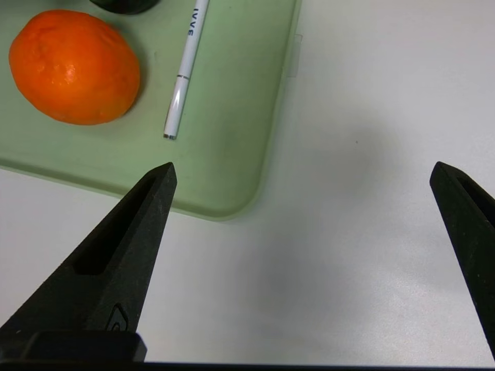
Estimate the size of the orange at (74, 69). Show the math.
Actual size ≈ 7.2 cm
Edges: (41, 111), (109, 26)
Size in pixels = √((109 − 41)² + (111 − 26)²) = 109 px
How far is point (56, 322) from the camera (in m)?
0.062
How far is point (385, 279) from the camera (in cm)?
22.2
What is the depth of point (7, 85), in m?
0.292
